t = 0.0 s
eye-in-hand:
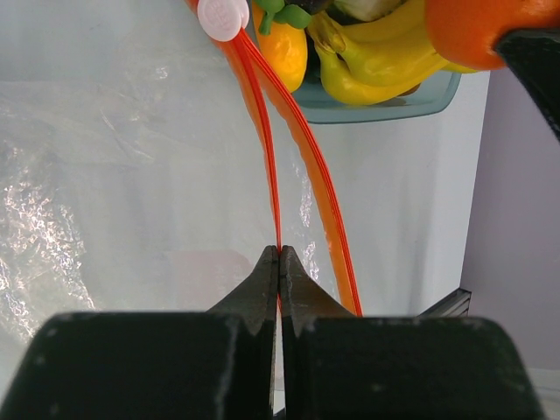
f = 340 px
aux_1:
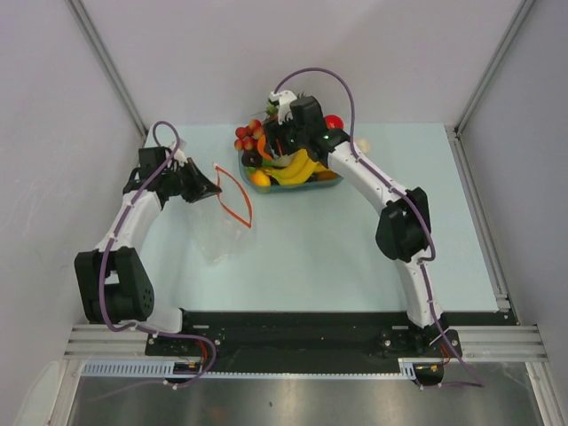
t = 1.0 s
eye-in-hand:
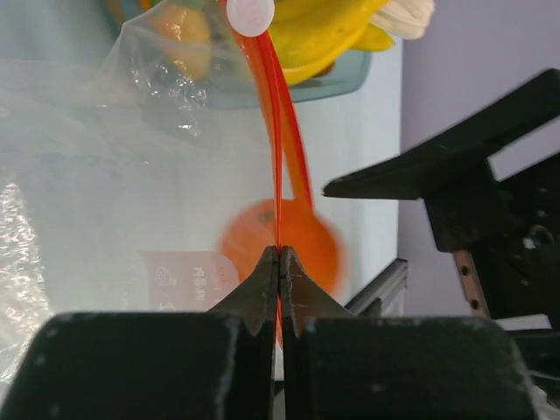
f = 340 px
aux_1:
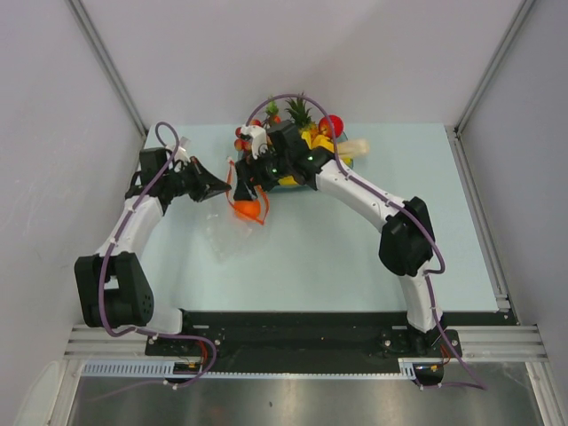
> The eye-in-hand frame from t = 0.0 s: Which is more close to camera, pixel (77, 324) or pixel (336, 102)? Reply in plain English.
Checking pixel (77, 324) against pixel (336, 102), the one with less depth is pixel (77, 324).
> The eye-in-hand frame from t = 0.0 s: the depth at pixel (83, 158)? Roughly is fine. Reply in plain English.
Judging by eye, pixel (83, 158) is 23 centimetres from the camera.
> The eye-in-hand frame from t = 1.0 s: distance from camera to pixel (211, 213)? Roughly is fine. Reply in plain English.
Looking through the camera, pixel (211, 213) is about 35 centimetres away.
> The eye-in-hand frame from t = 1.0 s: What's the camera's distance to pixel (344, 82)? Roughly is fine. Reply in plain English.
Pixel (344, 82) lies at roughly 41 centimetres from the camera.
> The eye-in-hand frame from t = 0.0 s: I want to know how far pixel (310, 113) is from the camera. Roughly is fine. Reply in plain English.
Pixel (310, 113) appears at a camera distance of 27 centimetres.
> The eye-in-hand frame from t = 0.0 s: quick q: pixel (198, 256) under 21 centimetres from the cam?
Nope.
